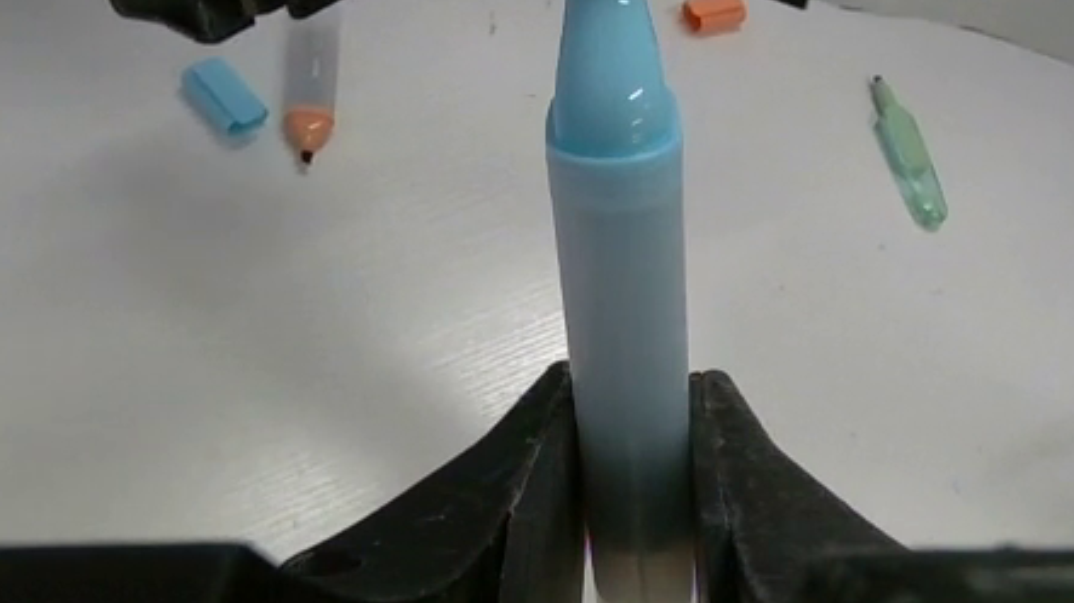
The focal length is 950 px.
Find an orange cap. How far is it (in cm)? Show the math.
Position in the image: (711, 10)
Edge pixels: (683, 19), (747, 7)
Size in the image = √((747 - 683)² + (19 - 7)²) = 65 px
True size ≈ 4.4 cm
Distance from the camera = focal length × true size / size in the image = 950 × 4.4 / 65 = 64.3 cm
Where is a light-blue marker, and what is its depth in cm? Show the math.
Position in the image: (617, 173)
Edge pixels: (559, 261), (685, 257)
Size in the image = √((685 - 559)² + (261 - 257)²) = 126 px
True size ≈ 1.3 cm
Distance from the camera = focal length × true size / size in the image = 950 × 1.3 / 126 = 9.8 cm
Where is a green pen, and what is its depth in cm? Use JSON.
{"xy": [910, 153], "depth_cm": 61.7}
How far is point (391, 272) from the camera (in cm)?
45.7
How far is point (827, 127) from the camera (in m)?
0.615
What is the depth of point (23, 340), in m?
0.384
